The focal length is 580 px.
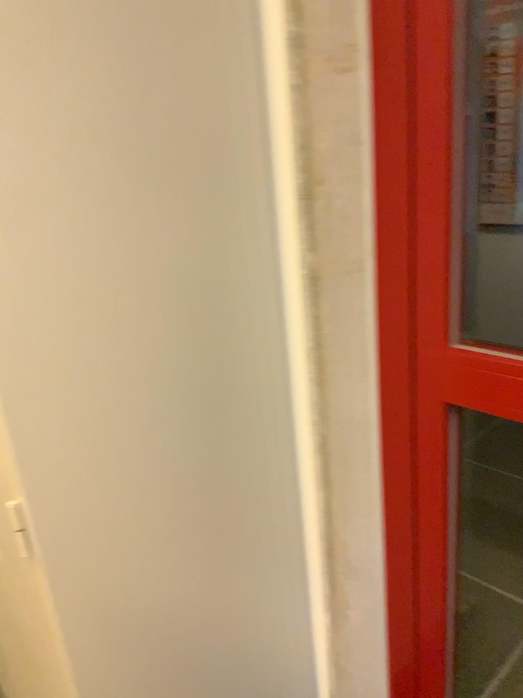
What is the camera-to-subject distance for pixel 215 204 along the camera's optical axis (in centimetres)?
92

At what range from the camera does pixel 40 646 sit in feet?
3.21

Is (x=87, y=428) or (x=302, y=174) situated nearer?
(x=87, y=428)

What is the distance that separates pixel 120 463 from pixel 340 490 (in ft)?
1.50

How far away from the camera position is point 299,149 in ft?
2.98

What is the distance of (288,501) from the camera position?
46.3 inches

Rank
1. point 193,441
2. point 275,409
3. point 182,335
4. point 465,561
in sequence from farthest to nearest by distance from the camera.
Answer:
point 465,561 → point 275,409 → point 193,441 → point 182,335

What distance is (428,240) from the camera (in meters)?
0.90

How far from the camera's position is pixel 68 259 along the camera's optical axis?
775 mm

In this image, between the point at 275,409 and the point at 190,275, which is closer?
the point at 190,275

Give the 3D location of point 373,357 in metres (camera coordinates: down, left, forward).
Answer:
(0.03, -0.20, 1.02)

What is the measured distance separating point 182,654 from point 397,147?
3.08ft

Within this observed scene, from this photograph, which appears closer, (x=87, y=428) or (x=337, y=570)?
(x=87, y=428)

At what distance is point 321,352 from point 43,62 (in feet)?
1.99

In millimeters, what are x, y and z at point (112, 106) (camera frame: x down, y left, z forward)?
(-309, 196, 761)

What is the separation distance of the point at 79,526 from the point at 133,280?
37 cm

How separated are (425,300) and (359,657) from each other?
2.72 feet

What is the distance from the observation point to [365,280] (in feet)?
3.23

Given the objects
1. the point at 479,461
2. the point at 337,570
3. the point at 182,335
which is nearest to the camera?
the point at 182,335

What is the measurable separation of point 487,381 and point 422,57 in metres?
0.48

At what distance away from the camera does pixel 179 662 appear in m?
1.04

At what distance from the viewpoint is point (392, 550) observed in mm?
1107

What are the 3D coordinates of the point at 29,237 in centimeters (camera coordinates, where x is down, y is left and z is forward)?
(-13, 29, 74)
